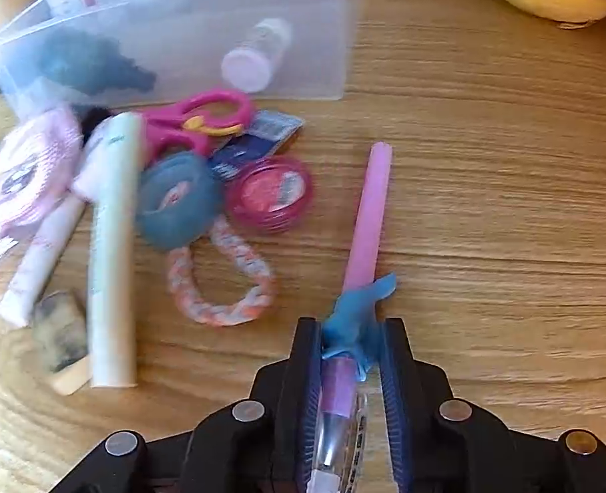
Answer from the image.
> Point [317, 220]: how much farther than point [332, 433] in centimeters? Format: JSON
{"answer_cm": 6.5}
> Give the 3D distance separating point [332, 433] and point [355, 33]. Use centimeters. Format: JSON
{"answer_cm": 25.4}
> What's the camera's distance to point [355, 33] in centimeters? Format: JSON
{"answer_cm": 25.8}
